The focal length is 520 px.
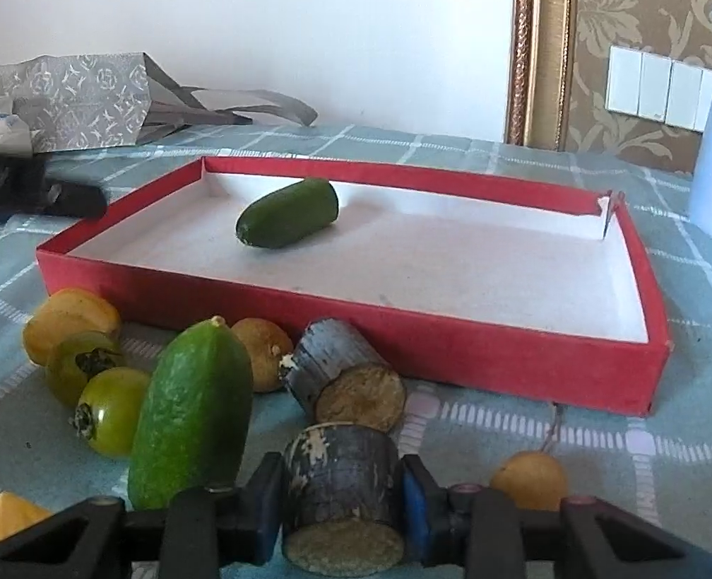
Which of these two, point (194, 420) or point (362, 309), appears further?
point (362, 309)

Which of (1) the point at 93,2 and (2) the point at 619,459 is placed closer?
(2) the point at 619,459

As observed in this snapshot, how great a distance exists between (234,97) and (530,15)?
0.402m

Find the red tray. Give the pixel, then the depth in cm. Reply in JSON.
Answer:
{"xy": [487, 358], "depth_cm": 19.6}

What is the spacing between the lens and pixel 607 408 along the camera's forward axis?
0.193 metres

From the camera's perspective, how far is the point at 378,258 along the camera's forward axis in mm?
312

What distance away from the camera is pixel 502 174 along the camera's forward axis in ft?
1.618

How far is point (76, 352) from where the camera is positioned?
183mm

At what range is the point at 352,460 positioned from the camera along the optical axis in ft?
0.386

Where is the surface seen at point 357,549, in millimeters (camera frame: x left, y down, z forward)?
(-1, 60, 113)

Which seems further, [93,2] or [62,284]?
[93,2]

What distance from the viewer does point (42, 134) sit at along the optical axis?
1.915ft

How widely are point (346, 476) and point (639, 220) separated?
15.47 inches

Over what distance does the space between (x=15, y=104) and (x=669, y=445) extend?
0.768m

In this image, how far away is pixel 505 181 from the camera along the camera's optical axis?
351 millimetres

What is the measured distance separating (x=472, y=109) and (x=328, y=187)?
51.8 cm

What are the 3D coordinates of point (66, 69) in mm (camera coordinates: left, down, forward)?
(367, -292, 562)

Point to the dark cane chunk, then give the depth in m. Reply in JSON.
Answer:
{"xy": [342, 496], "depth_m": 0.110}

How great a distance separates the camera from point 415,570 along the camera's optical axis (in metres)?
0.139
